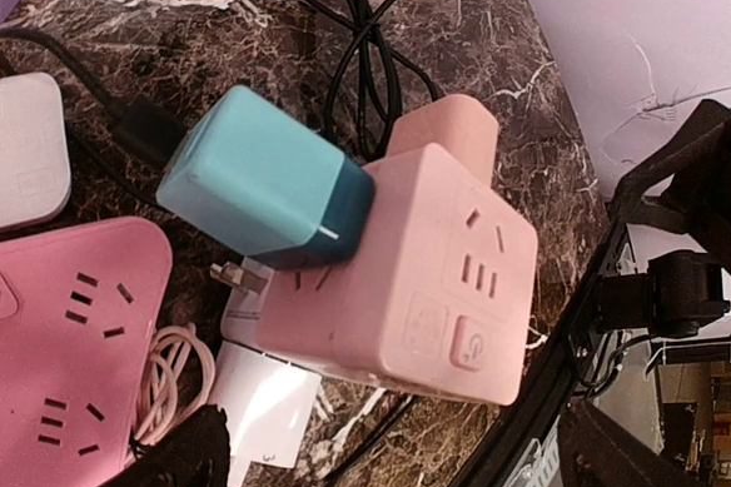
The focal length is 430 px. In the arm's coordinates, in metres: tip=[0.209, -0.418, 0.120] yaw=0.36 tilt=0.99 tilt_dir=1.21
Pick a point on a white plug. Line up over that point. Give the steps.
White plug: pixel (34, 159)
Going straight down, the gripper lands at: (256, 389)
Error right in the image ≈ -0.088 m
Error up in the image ≈ 0.075 m
Image right, in the arm's axes = (cos(yaw), sin(yaw)) = (cos(0.36), sin(0.36)) = (0.936, 0.352)
Image up, in the arm's axes = (-sin(yaw), cos(yaw)) = (-0.352, 0.936)
Move = error right × image right + error up × image up = -0.088 × (0.936, 0.352) + 0.075 × (-0.352, 0.936) = (-0.109, 0.039) m
Target = tip + move = (0.209, -0.418) + (-0.109, 0.039) = (0.100, -0.379) m
Distance to move = √((-0.109)² + 0.039²) = 0.116 m
Already lined up (within 0.02 m)? 0.116 ≥ 0.02, so no
